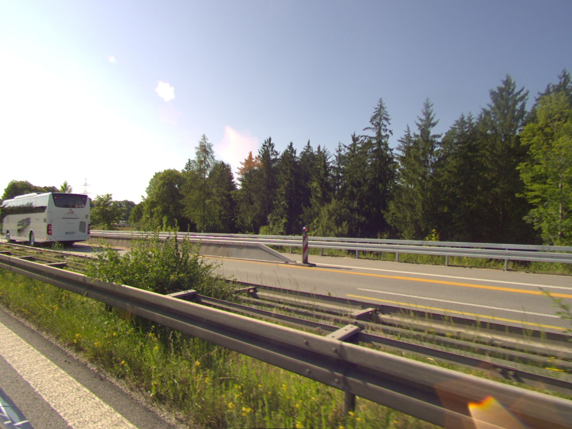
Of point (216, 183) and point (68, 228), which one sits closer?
point (68, 228)

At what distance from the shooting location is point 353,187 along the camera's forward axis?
47.5 meters

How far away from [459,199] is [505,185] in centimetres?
473

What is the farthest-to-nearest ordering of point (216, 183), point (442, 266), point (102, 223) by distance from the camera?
point (216, 183)
point (102, 223)
point (442, 266)

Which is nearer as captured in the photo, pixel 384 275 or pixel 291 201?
pixel 384 275

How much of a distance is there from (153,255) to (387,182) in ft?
109

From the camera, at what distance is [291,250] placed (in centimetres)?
2334

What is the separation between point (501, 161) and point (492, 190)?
16.5 feet

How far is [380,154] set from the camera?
4522cm

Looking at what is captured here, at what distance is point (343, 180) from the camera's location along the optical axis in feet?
162

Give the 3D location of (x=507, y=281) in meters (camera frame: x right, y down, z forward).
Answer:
(6.26, 1.84, 10.28)

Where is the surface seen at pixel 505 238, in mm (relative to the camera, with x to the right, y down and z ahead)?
(22941, 2397, 38070)

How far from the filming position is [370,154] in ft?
150

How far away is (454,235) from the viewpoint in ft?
142

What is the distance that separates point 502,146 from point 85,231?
1495 inches

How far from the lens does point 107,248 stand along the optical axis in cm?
2366

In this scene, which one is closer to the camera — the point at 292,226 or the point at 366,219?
the point at 366,219

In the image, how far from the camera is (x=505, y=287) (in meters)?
9.40

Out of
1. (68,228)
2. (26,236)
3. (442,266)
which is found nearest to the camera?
(442,266)

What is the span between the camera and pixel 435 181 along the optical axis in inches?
1578

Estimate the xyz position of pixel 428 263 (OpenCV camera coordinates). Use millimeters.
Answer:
(6045, 2019, 15301)

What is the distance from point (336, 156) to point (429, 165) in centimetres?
1286

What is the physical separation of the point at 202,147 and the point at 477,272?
1026 inches
